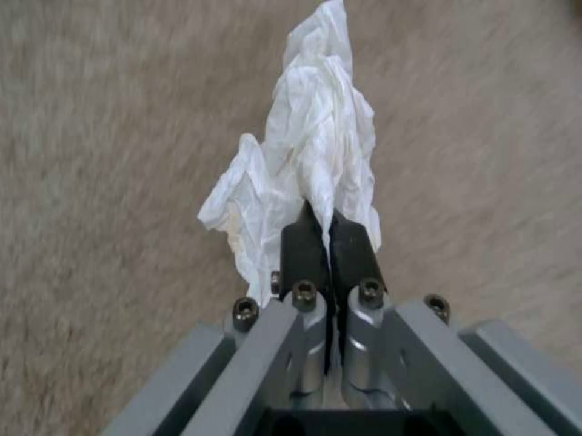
The surface at column 173, row 162 appears at a camera distance of 15.4 centimetres.
The white tissue near column 316, row 151 has a depth from the camera of 12.5 centimetres.
Of the two, the surface at column 459, row 209 and the surface at column 425, row 78, the farther is the surface at column 425, row 78.
When the surface at column 550, row 189 and the surface at column 328, row 241 are compared by distance to the camera, the closer is the surface at column 328, row 241.
